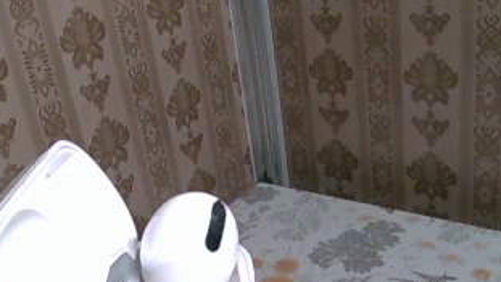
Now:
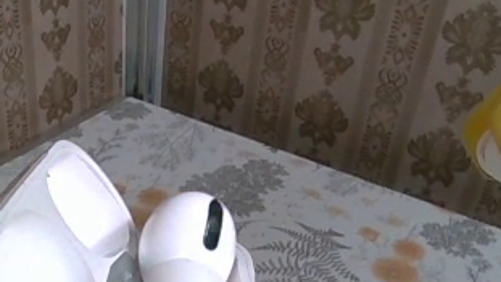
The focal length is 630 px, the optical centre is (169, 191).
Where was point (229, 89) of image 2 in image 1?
[345, 162]
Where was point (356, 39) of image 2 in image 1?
[447, 104]
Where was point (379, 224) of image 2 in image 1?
[491, 265]
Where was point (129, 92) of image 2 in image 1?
[260, 178]
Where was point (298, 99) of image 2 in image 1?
[407, 162]
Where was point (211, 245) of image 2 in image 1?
moved
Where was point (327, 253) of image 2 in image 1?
out of view
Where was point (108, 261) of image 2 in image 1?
moved
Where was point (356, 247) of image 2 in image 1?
out of view
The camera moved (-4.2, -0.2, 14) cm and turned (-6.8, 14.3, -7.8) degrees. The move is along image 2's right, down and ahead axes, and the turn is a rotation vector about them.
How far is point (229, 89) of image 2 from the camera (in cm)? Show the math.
In image 1: (345, 162)
Lens distortion: small
With the camera's turn undone = (345, 162) rotated by (6.8, -14.3, 7.8) degrees = (192, 102)
Parallax in x = 192 − 229 = -37 px
Pixels from centre = 192 − 169 = 23 px
Depth = (focal length × move right − pixels from centre × move ahead) ÷ parallax = (630 × (-4.2) − 23 × 14) ÷ (-37) = (-2646 − 322) ÷ (-37) = -2968 ÷ (-37) = 80.2 cm
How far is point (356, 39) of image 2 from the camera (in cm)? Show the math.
In image 1: (447, 104)
Lens distortion: small
With the camera's turn undone = (447, 104) rotated by (6.8, -14.3, 7.8) degrees = (292, 62)
Parallax in x = 292 − 356 = -64 px
Pixels from centre = 292 − 169 = 123 px
Depth = (focal length × move right − pixels from centre × move ahead) ÷ parallax = (630 × (-4.2) − 123 × 14) ÷ (-64) = (-2646 − 1722) ÷ (-64) = -4368 ÷ (-64) = 68.2 cm
